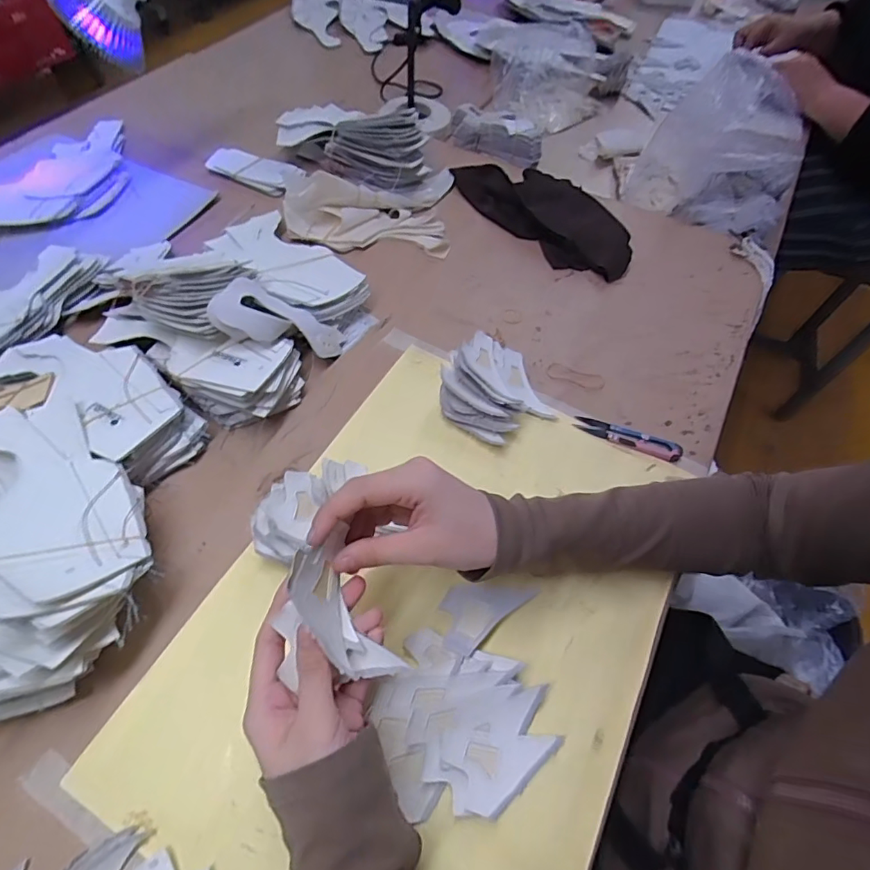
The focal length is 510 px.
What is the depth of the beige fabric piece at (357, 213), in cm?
61.8
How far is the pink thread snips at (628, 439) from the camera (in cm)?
49.6
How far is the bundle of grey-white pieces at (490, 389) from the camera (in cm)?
49.3
